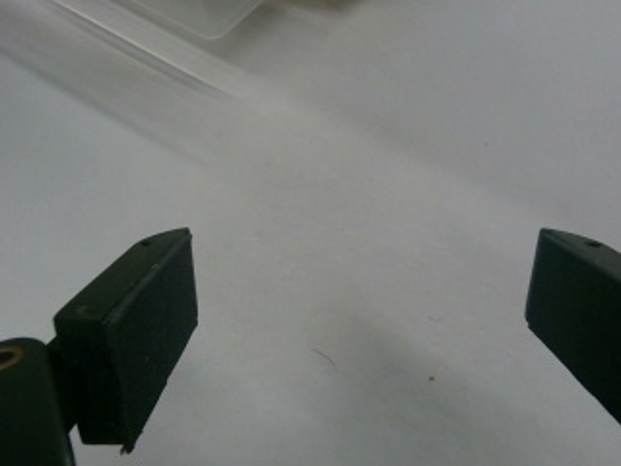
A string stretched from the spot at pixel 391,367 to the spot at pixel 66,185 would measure 0.141 meters.
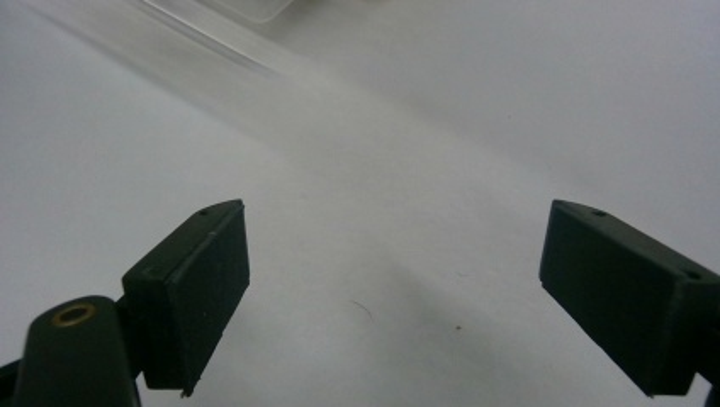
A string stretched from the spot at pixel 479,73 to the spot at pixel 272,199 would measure 0.126 meters.
